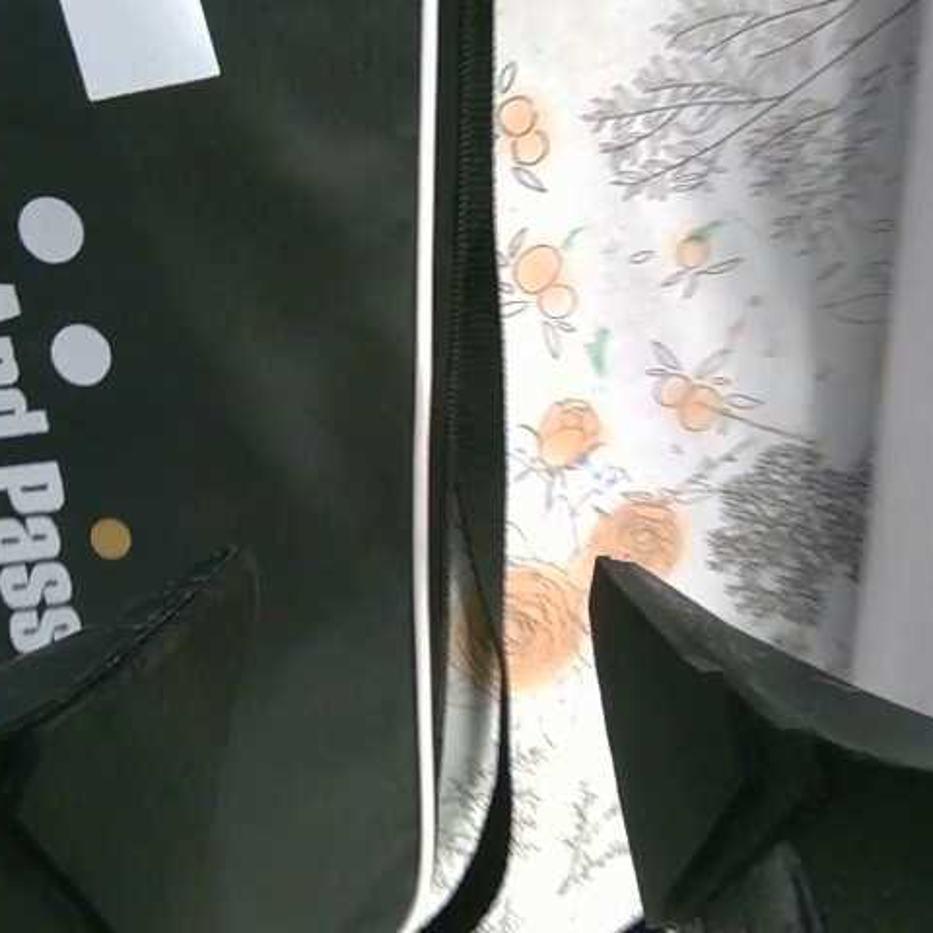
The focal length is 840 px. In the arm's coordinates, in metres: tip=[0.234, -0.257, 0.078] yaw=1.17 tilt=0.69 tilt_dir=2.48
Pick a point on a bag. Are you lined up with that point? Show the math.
Bag: at (92, 224)
Going straight down, the gripper lands at: (385, 525)
Error right in the picture ≈ -0.057 m
Error up in the picture ≈ 0.063 m
Picture right, in the arm's axes = (cos(yaw), sin(yaw)) = (cos(1.17), sin(1.17)) = (0.390, 0.921)
Picture up, in the arm's axes = (-sin(yaw), cos(yaw)) = (-0.921, 0.390)
Move = error right × picture right + error up × picture up = -0.057 × (0.390, 0.921) + 0.063 × (-0.921, 0.390) = (-0.080, -0.028) m
New position = tip + move = (0.234, -0.257) + (-0.080, -0.028) = (0.154, -0.285) m
Distance to move = √((-0.080)² + (-0.028)²) = 0.085 m
Lined up (within 0.02 m)? 0.085 ≥ 0.02, so no
